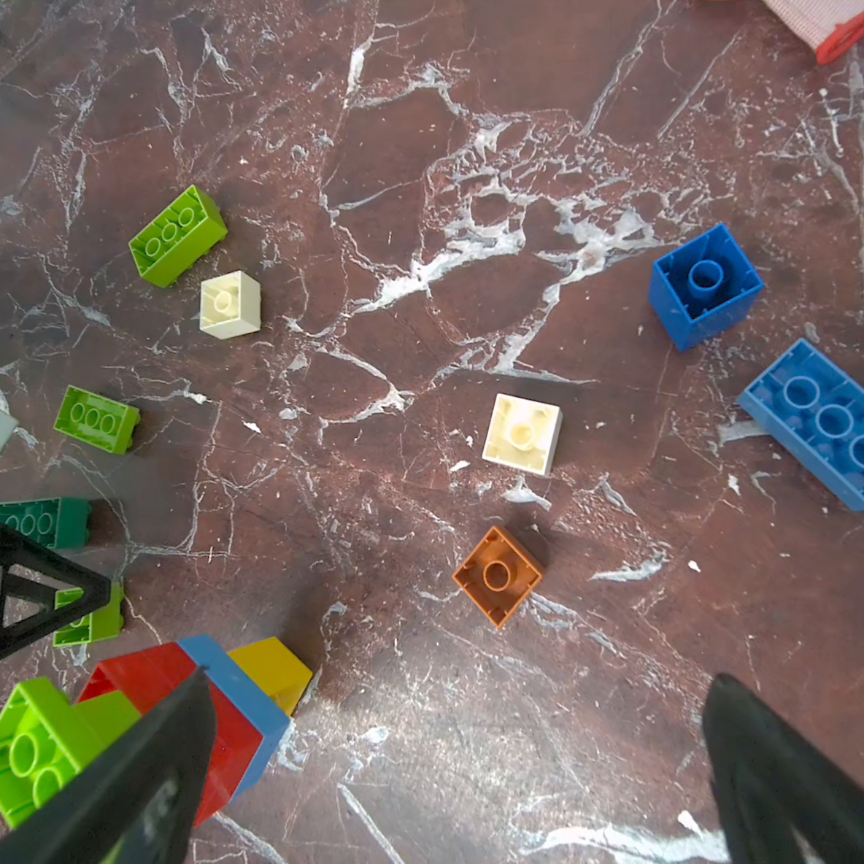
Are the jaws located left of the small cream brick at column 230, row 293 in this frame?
Nope.
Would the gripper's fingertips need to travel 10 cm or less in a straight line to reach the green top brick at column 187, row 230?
Nope.
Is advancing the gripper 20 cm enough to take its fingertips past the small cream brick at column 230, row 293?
Nope.
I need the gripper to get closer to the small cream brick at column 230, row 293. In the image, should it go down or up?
Up.
